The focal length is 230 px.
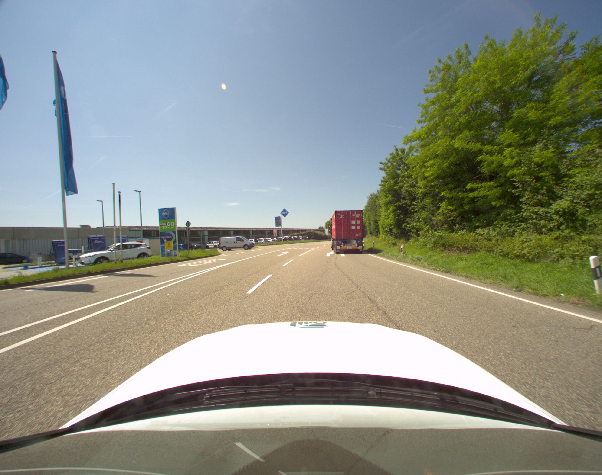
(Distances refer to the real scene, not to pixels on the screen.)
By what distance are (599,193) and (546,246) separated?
7.12 feet

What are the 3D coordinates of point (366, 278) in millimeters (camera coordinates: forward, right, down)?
(8190, 2228, 1514)

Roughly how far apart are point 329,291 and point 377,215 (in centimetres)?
3363

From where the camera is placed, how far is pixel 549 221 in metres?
9.06

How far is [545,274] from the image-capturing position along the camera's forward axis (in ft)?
21.2

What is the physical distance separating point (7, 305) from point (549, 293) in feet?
41.5

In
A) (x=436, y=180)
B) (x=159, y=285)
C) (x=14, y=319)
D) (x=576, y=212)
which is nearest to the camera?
(x=14, y=319)

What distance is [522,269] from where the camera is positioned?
743 cm

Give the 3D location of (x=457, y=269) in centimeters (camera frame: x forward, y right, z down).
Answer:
(882, 597, 131)

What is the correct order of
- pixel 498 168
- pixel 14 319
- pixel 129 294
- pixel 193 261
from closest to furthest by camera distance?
pixel 14 319, pixel 129 294, pixel 498 168, pixel 193 261

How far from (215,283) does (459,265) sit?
32.2ft

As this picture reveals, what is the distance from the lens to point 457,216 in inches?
568

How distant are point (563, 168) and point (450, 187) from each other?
19.7 feet

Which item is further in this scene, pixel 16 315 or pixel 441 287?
pixel 441 287

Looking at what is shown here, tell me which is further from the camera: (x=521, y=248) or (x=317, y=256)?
(x=317, y=256)

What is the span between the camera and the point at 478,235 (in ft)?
41.5

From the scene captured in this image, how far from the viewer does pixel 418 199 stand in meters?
19.2

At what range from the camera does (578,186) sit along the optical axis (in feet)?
28.0

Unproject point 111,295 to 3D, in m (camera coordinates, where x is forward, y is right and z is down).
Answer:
(6.09, -5.22, 1.57)

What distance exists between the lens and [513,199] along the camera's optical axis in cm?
1248

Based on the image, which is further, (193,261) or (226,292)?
(193,261)

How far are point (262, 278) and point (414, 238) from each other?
1648 centimetres

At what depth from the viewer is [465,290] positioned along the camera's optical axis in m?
6.19
